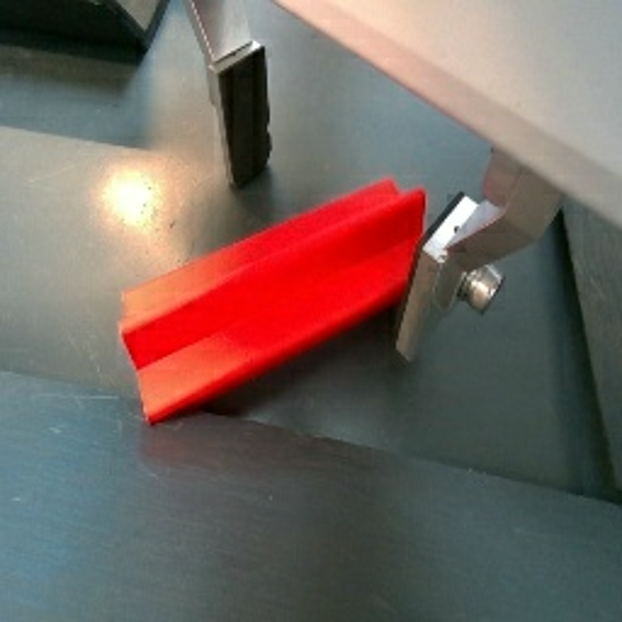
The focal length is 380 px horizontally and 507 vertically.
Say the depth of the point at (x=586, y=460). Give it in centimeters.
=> 12.8 cm
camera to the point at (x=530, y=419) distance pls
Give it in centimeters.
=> 13.3 cm
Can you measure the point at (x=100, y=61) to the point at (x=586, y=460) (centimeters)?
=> 25.5 cm
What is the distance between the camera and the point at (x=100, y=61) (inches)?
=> 7.8 in
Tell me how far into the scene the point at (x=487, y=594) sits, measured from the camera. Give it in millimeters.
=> 79 mm
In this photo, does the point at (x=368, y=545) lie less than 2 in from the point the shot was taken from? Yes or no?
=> No
